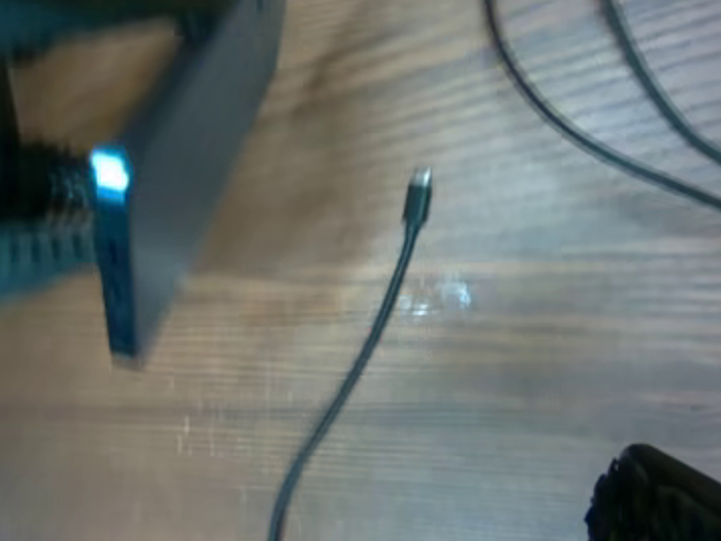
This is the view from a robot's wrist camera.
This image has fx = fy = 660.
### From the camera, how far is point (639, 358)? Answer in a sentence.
In this image, the depth of point (639, 358) is roughly 30.9 centimeters.

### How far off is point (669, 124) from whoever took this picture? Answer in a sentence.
The depth at point (669, 124) is 30.4 centimeters.

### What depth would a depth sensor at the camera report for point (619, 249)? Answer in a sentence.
The image puts point (619, 249) at a depth of 31.0 centimeters.

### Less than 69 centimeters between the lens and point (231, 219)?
yep

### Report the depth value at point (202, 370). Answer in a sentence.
The z-distance from the camera to point (202, 370) is 36.1 centimeters.

